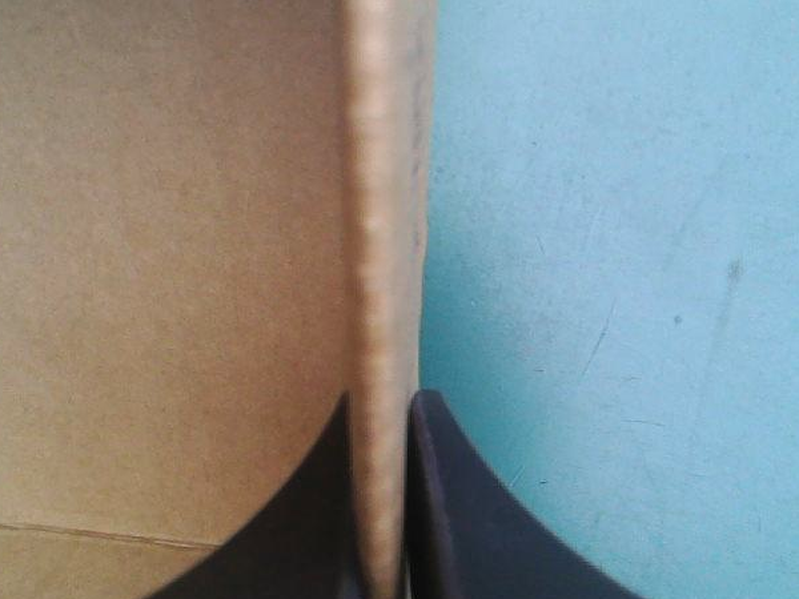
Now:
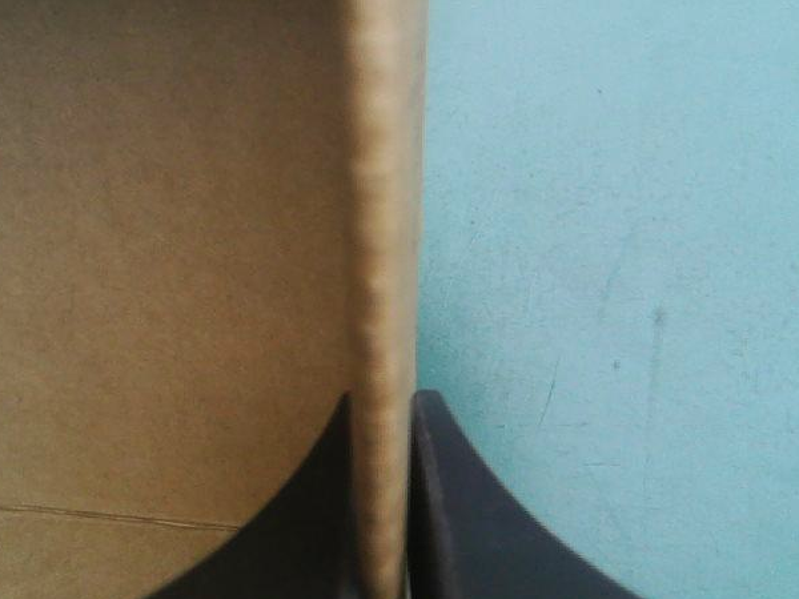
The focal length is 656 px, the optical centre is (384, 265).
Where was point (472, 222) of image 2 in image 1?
[534, 143]
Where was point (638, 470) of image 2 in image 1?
[685, 433]
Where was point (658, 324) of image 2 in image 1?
[733, 277]
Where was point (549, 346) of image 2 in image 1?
[604, 291]
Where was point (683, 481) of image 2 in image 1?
[734, 450]
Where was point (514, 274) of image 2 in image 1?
[575, 207]
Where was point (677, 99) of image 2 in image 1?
[797, 14]
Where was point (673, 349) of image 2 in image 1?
[745, 307]
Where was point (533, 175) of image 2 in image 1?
[612, 92]
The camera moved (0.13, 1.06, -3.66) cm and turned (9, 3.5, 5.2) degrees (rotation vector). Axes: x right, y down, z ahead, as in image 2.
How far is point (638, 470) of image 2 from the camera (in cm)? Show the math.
In image 1: (685, 433)
Lens distortion: small
Without the rotation = (685, 433) rotated by (-9, -3.5, -5.2) degrees = (670, 514)
Disparity in y = 514 − 470 = 44 px
Pixels from centre = 514 − 265 = 249 px
Depth = (focal length × move down − pixels from centre × move ahead) ÷ disparity = (656 × 1.06 − 249 × (-3.66)) ÷ 44 = (695.36 − (-911.34)) ÷ 44 = 1606.7 ÷ 44 = 36.5 cm
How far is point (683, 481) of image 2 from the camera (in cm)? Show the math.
In image 1: (734, 450)
Lens distortion: small
Without the rotation = (734, 450) rotated by (-9, -3.5, -5.2) degrees = (721, 527)
Disparity in y = 527 − 481 = 46 px
Pixels from centre = 527 − 265 = 262 px
Depth = (focal length × move down − pixels from centre × move ahead) ÷ disparity = (656 × 1.06 − 262 × (-3.66)) ÷ 46 = (695.36 − (-958.92)) ÷ 46 = 1654.28 ÷ 46 = 36.0 cm
